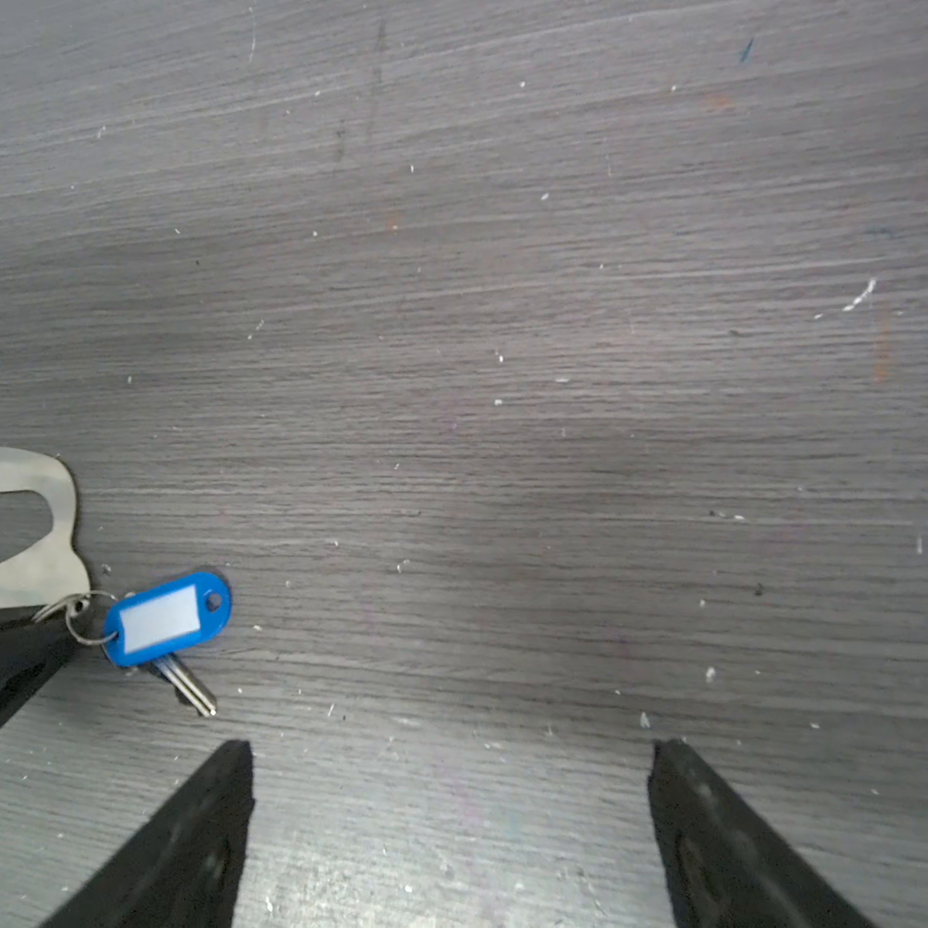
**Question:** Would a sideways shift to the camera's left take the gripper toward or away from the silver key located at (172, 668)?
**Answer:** toward

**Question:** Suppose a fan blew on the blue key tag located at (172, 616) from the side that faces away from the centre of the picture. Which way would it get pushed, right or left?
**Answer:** right

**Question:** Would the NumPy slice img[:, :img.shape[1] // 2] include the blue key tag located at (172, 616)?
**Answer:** yes

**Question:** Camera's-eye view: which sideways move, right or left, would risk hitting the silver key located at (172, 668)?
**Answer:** left

